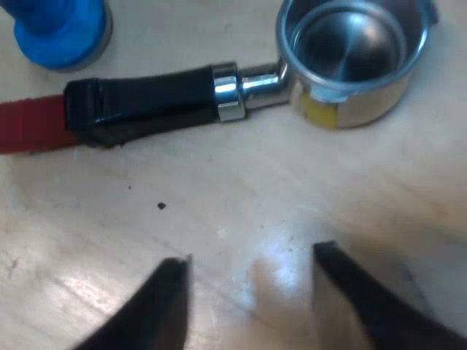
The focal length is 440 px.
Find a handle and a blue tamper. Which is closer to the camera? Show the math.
Handle: at (111, 112), depth ≈ 19.6 cm
Blue tamper: at (60, 34), depth ≈ 21.8 cm
Comparison: 19.6 < 21.8
Closer to the camera: handle
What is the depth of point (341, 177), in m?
0.198
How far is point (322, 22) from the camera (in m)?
0.188
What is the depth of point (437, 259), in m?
0.186
